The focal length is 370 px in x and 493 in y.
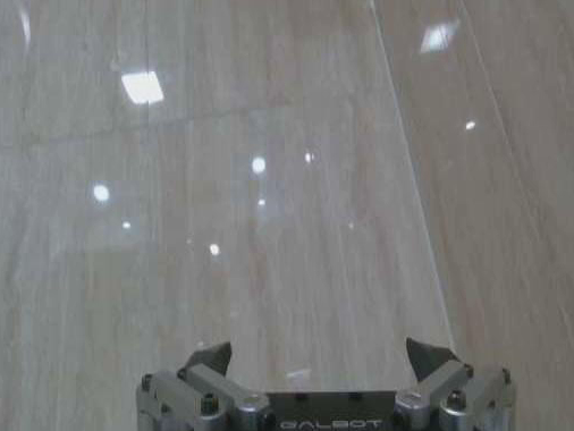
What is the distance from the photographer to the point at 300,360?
565 mm

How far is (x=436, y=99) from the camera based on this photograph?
24.21 inches

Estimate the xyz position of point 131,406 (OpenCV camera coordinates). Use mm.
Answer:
(-235, 216, 551)

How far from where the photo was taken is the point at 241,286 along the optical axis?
612mm

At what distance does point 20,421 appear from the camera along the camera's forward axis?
54.5cm

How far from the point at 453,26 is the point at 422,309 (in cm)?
32.9

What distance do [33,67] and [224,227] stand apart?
471 mm

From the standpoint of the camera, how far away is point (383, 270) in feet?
2.009

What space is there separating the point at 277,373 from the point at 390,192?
31.5 centimetres

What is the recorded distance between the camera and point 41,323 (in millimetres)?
598

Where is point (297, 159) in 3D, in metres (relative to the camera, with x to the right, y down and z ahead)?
(0.021, -0.078, 0.694)

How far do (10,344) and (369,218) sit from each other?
0.603 metres

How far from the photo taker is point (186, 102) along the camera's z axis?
736 millimetres

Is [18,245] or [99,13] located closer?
[18,245]

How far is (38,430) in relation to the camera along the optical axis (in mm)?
540

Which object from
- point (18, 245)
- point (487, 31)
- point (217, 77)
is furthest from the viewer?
point (217, 77)

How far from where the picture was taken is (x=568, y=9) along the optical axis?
335 millimetres

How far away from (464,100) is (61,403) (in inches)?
27.12

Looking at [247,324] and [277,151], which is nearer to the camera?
[247,324]

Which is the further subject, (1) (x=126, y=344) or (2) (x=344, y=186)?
(2) (x=344, y=186)

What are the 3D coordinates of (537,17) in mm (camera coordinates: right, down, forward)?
(262, -156, 376)

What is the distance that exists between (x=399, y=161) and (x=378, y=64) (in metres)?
0.180

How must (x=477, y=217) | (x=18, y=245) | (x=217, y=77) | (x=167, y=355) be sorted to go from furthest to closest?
1. (x=217, y=77)
2. (x=18, y=245)
3. (x=167, y=355)
4. (x=477, y=217)
